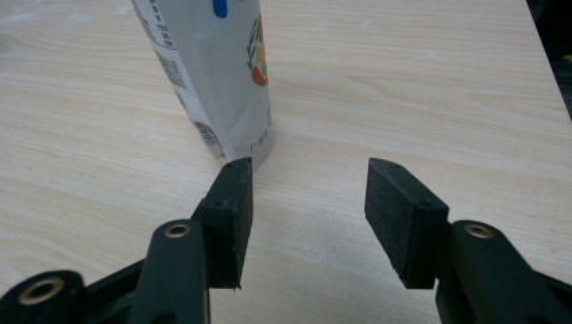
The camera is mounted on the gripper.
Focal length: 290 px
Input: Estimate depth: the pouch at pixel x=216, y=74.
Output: Measured from the camera, the pouch at pixel x=216, y=74 is 12.0 cm away.
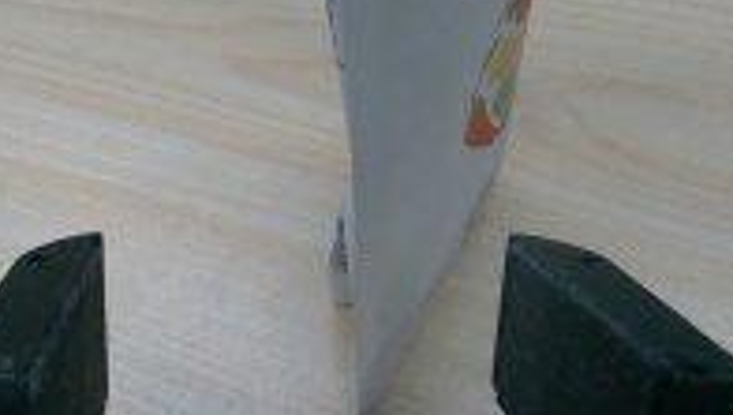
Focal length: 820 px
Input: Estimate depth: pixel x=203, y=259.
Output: Measured from the camera, pixel x=203, y=259 is 18.6 cm away.
